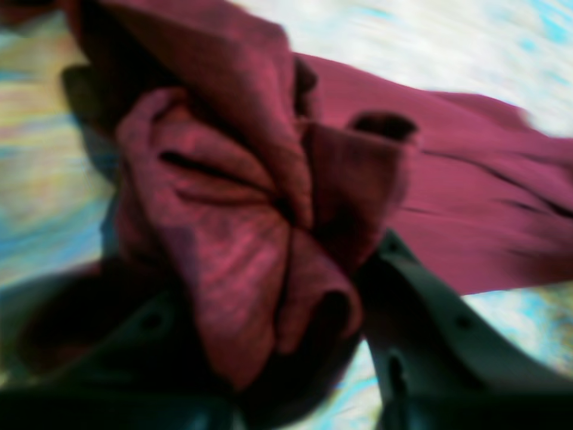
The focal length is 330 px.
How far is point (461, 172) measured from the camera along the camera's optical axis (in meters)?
0.23

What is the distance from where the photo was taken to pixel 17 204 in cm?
14.8

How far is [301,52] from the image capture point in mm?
203

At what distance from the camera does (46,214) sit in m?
0.15

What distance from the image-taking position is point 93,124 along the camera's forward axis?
0.517 feet

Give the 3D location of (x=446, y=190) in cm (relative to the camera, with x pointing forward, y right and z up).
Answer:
(22.3, 11.4, 1.8)

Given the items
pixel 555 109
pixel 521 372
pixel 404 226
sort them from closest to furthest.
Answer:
1. pixel 521 372
2. pixel 404 226
3. pixel 555 109

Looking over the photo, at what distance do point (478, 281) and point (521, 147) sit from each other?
4.74 inches

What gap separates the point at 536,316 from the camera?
285mm

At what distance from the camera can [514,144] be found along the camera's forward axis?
25.2cm

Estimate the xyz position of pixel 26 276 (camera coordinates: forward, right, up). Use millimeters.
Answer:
(147, -110, -26)

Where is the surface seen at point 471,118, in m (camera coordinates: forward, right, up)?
(0.238, 0.143, 0.075)

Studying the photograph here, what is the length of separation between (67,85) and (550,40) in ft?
1.44

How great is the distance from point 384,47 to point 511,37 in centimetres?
16.6

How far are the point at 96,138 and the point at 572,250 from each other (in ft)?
1.24

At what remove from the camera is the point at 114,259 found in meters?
0.15

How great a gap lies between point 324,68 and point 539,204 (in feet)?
0.71

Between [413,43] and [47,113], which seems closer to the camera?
[47,113]

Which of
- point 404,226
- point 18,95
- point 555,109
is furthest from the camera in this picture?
point 555,109

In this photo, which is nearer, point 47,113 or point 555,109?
point 47,113

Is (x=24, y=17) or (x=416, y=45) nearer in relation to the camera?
(x=24, y=17)

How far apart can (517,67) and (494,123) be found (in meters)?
0.10

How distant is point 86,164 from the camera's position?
0.16m
